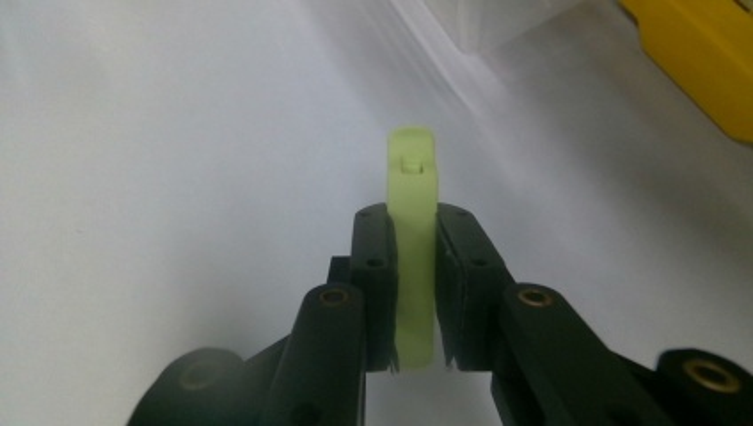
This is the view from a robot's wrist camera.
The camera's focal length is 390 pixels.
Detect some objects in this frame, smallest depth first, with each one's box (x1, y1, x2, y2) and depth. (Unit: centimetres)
yellow plastic object: [387, 128, 439, 369], 10.1 cm
yellow plastic object: [622, 0, 753, 144], 13.2 cm

